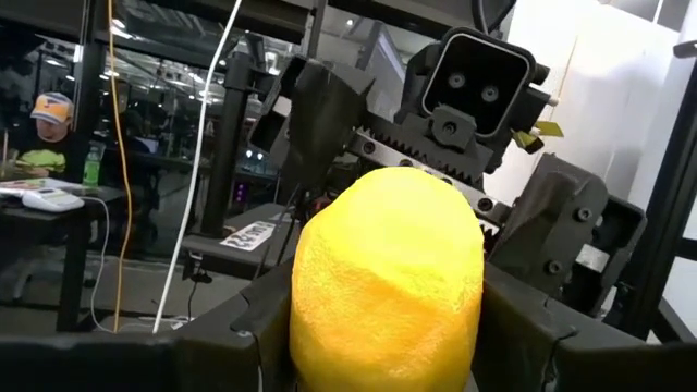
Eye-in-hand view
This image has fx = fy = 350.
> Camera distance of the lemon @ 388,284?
Around 0.068 m.
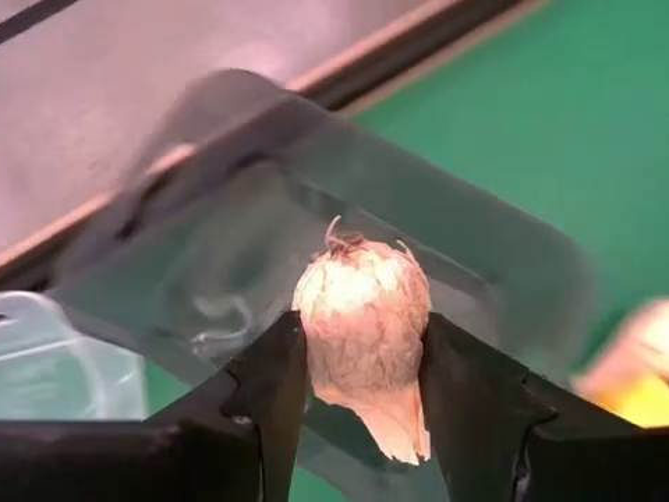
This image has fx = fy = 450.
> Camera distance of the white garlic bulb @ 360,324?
Around 0.098 m.
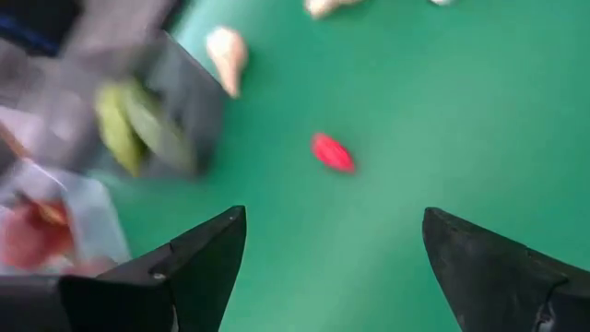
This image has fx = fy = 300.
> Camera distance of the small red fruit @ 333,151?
Around 0.258 m.
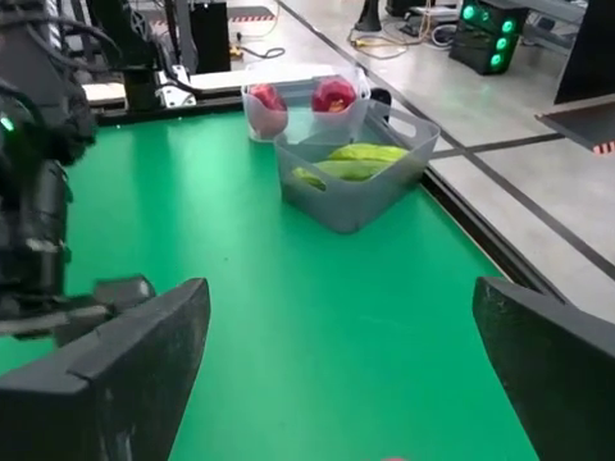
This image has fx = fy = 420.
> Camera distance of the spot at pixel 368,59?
Around 3.551 m.
